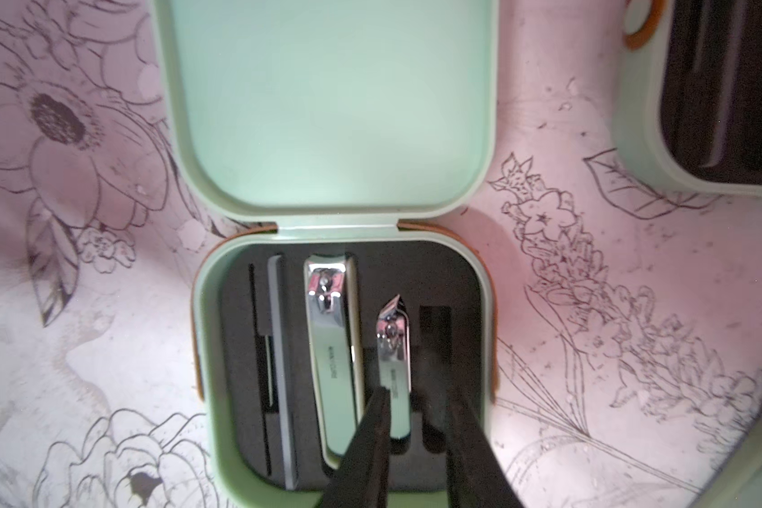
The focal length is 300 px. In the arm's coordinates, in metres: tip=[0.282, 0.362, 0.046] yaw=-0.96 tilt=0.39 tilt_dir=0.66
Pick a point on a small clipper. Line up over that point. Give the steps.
Small clipper: pixel (392, 322)
Spot straight below the gripper: (420, 365)
Error right in the image ≈ -0.010 m
Error up in the image ≈ 0.017 m
Image right, in the arm's axes = (cos(yaw), sin(yaw)) = (cos(-0.96), sin(-0.96)) = (0.574, -0.819)
Image up, in the arm's axes = (-sin(yaw), cos(yaw)) = (0.819, 0.574)
Move = error right · image right + error up · image up = -0.010 · (0.574, -0.819) + 0.017 · (0.819, 0.574) = (0.008, 0.018) m
Target = tip + move = (0.282, 0.362) + (0.008, 0.018) = (0.290, 0.380) m
Distance to move = √(0.008² + 0.018²) = 0.01970 m
Already lined up (within 0.02 m)? 0.01970 < 0.02, so yes
